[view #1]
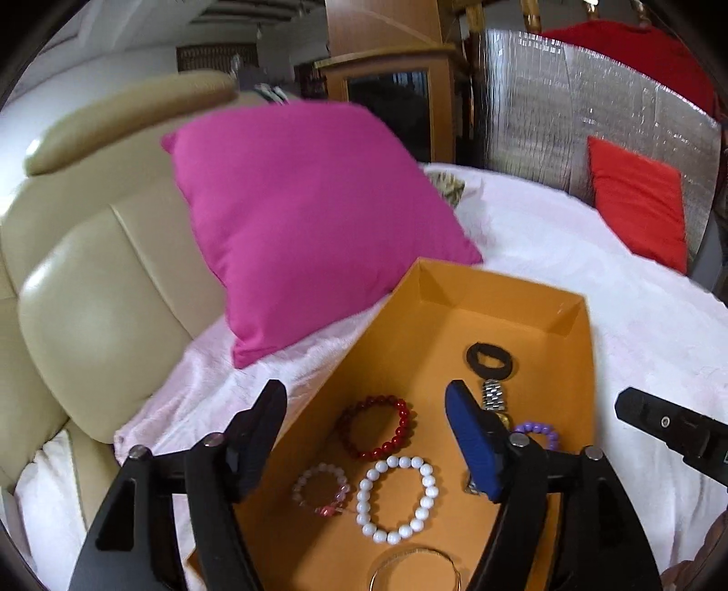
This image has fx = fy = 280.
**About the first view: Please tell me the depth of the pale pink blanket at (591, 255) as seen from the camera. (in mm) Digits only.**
390

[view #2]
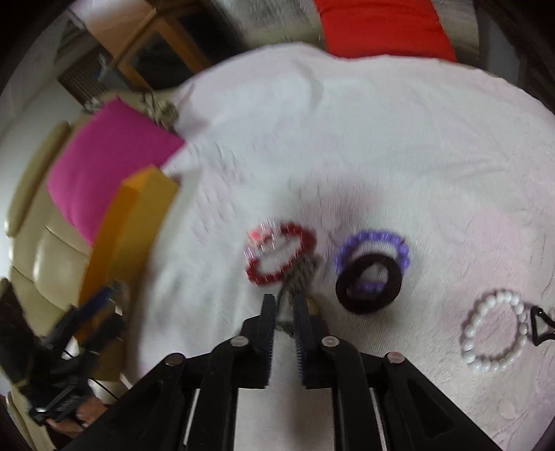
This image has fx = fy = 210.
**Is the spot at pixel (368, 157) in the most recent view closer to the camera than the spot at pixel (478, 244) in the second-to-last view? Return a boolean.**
true

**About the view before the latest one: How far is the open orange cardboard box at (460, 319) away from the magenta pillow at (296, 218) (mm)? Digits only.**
212

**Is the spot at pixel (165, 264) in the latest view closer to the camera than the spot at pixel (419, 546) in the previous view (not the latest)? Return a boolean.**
false

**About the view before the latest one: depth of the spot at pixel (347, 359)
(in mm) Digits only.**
218

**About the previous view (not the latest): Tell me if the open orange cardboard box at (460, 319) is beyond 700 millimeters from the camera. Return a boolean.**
false

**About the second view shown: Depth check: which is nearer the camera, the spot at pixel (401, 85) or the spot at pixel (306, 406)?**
spot at pixel (306, 406)

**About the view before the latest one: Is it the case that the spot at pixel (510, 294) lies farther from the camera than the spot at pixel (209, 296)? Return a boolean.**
false

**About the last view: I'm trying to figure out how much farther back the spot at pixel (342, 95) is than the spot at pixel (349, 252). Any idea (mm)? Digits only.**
102

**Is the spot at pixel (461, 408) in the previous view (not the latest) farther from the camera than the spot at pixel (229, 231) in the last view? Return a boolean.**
false

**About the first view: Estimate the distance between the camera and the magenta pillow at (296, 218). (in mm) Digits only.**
267

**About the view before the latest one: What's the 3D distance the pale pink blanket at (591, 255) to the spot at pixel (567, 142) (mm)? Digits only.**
573

